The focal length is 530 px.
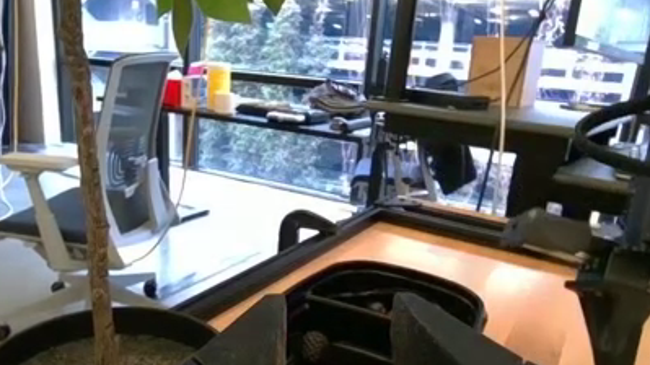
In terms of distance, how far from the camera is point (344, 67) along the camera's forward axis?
3568 millimetres

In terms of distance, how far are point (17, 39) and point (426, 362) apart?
4658mm

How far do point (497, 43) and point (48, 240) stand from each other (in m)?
1.38

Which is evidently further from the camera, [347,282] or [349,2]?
[349,2]

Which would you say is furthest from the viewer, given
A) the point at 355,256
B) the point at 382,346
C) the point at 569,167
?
the point at 569,167

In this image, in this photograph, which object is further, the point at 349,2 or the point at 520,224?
the point at 349,2

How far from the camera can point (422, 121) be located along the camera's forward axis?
119.7cm

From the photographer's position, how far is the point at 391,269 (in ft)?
1.70

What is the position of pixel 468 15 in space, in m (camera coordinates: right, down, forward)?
(0.834, -0.972, 3.241)

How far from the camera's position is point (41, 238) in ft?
5.27

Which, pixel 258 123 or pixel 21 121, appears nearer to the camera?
pixel 258 123

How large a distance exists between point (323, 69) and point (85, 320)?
11.278 ft

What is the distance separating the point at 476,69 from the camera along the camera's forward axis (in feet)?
4.07

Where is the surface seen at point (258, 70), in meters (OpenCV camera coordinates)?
(-0.477, -0.777, 3.768)

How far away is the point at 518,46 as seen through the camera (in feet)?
3.85

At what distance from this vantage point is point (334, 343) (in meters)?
0.44

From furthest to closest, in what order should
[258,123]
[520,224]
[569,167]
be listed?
[258,123], [569,167], [520,224]

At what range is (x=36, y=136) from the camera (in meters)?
4.04

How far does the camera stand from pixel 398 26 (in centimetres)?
122.2

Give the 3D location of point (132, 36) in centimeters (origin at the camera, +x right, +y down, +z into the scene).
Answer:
(-141.2, -106.2, 387.2)

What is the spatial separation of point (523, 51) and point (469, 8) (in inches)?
87.96

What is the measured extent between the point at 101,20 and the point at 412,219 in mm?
3752

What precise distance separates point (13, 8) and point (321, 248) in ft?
13.88
